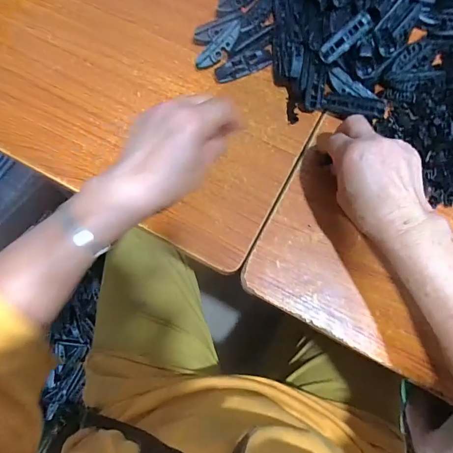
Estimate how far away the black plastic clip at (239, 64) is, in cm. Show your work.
Opposite edges: (214, 75), (271, 54)
Physical span ≈ 7.4 cm
Span in the image = √((271 - 214)² + (75 - 54)²) = 61 px
Focal length ≈ 340 px
Distance = focal length × physical span / span in the image = 340 × 7.4 / 61 = 41.2 cm
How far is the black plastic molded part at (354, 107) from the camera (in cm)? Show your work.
Opposite edges: (322, 103), (385, 111)
Physical span ≈ 7.3 cm
Span in the image = √((385 - 322)² + (111 - 103)²) = 64 px
Distance = focal length × physical span / span in the image = 340 × 7.3 / 64 = 38.8 cm
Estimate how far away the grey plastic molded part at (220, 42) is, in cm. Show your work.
Opposite edges: (240, 24), (196, 68)
Physical span ≈ 7.6 cm
Span in the image = √((240 - 196)² + (68 - 24)²) = 62 px
Distance = focal length × physical span / span in the image = 340 × 7.6 / 62 = 41.7 cm
